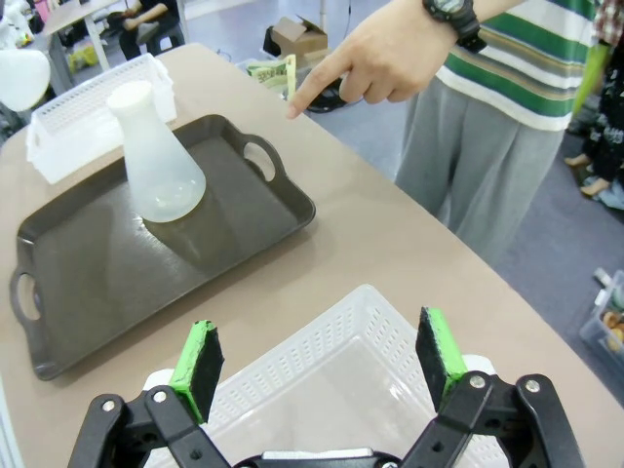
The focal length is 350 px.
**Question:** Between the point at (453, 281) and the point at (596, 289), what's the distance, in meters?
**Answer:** 1.45 m

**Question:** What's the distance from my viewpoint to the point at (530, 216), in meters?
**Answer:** 1.48 m

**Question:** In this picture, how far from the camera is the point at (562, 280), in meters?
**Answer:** 1.28 m

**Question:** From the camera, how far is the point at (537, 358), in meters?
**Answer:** 0.31 m

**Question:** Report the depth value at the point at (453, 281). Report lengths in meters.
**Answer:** 0.37 m

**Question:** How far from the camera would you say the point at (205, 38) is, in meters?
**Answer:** 2.89 m

